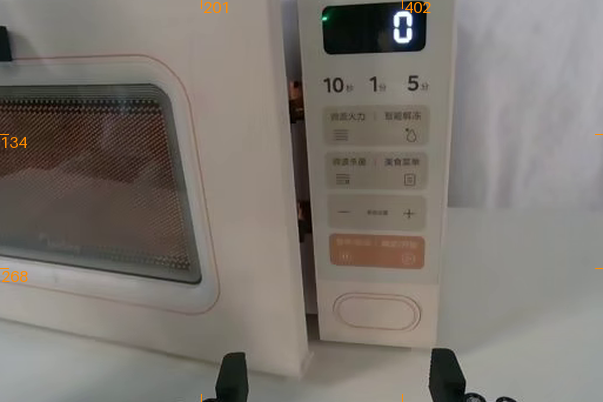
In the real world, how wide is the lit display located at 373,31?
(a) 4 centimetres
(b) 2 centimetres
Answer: b
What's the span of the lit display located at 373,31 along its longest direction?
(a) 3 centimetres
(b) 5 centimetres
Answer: b
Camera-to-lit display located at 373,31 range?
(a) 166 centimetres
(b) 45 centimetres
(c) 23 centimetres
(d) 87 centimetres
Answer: c
